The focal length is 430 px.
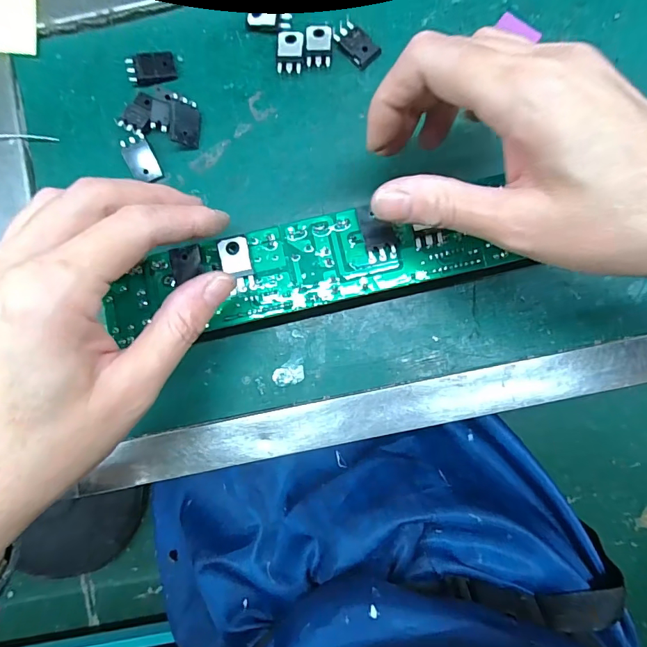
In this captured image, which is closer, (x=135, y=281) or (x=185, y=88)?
(x=135, y=281)

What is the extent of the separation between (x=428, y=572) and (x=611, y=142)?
0.916ft

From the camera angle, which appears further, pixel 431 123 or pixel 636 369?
pixel 636 369

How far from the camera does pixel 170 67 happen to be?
247 millimetres

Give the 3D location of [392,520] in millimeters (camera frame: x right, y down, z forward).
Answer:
(47, 135, 293)

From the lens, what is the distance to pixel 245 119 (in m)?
0.247

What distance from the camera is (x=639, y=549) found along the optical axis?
948 millimetres

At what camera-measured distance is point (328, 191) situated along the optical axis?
0.794ft

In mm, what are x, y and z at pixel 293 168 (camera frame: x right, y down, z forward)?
(-17, -88, 243)

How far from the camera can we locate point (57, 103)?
9.88 inches

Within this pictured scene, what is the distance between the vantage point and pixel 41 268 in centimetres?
13.3

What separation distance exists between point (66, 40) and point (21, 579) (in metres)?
1.207

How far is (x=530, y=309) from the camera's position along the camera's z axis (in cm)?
23.6

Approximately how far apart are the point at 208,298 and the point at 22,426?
7.5cm

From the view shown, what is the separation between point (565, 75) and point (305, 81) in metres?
0.152

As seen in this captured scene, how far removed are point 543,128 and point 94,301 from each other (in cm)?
15.7

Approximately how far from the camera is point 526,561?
303 millimetres

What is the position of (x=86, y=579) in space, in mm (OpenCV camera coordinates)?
(-540, 583, 975)

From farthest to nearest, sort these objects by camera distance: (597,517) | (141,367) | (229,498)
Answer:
(597,517)
(229,498)
(141,367)

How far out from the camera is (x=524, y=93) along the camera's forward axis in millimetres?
136

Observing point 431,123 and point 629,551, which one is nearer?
point 431,123

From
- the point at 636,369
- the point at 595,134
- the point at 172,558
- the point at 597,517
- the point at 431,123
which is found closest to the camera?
the point at 595,134

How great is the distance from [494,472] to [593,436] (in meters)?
0.778
